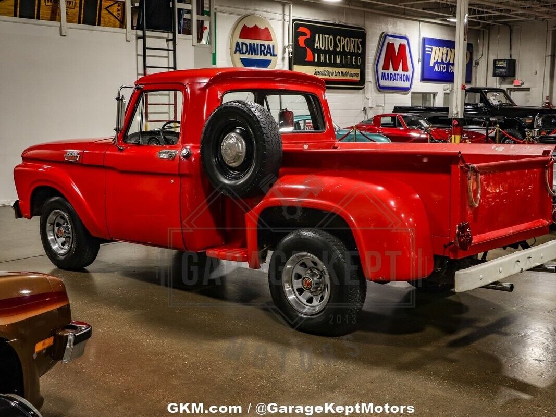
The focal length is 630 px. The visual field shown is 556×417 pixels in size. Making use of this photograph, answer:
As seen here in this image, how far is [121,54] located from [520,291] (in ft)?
32.2

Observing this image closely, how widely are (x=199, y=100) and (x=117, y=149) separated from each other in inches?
40.6

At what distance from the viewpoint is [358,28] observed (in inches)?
842

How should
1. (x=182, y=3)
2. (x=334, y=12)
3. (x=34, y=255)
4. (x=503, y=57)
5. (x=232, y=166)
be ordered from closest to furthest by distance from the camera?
(x=232, y=166)
(x=34, y=255)
(x=182, y=3)
(x=334, y=12)
(x=503, y=57)

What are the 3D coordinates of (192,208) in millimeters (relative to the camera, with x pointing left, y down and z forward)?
(709, -2, 5228)

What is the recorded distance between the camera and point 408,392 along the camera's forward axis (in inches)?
146

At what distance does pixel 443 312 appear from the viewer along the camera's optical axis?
5.28 m

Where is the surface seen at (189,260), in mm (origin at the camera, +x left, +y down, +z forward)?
(987, 582, 7105)

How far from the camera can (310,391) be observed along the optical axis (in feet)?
12.3

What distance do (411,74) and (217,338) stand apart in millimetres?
20829

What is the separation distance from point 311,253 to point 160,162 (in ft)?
5.39

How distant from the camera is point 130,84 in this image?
13.2 metres

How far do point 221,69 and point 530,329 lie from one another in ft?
10.9

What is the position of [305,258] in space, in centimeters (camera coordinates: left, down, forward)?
(-20, 37, 463)

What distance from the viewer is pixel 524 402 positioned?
3.57 metres

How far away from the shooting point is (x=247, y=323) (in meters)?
5.02

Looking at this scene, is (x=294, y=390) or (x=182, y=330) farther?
(x=182, y=330)

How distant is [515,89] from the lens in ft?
87.2

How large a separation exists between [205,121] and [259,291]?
5.68 feet

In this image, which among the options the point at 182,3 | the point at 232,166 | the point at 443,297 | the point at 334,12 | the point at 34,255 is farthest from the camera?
the point at 334,12

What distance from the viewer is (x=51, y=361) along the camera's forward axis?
9.68 feet

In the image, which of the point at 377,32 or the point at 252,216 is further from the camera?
the point at 377,32

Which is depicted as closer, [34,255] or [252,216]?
[252,216]
